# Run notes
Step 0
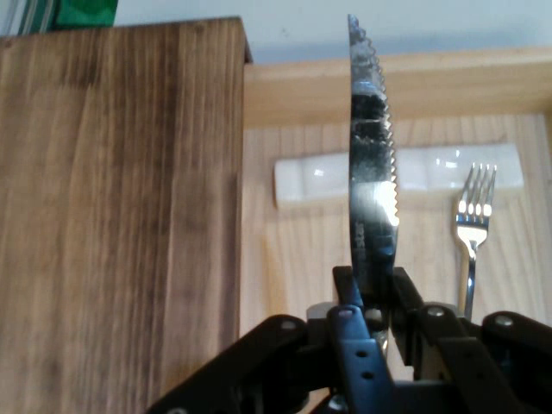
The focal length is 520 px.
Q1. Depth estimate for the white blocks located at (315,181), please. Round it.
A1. 47 cm

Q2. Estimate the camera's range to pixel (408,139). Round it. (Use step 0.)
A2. 49 cm

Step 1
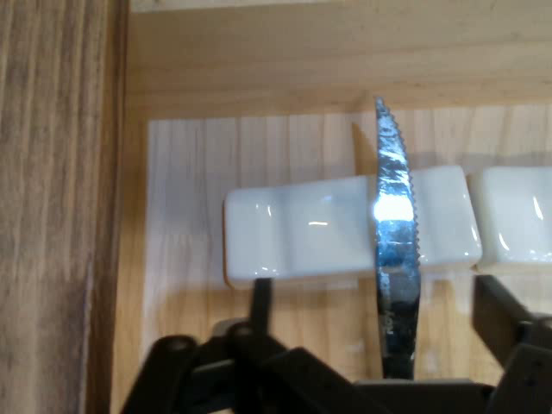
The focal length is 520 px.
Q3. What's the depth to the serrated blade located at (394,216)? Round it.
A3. 21 cm

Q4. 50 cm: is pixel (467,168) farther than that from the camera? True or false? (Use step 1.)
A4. false

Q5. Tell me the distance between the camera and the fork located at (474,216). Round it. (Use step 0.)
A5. 45 cm

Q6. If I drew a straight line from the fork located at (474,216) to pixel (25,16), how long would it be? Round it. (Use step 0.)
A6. 59 cm

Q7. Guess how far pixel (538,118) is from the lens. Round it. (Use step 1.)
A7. 24 cm

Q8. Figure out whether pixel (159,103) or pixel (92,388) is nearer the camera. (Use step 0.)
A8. pixel (92,388)

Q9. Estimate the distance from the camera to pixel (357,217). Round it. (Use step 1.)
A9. 22 cm

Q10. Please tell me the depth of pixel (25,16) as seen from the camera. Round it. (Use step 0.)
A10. 67 cm

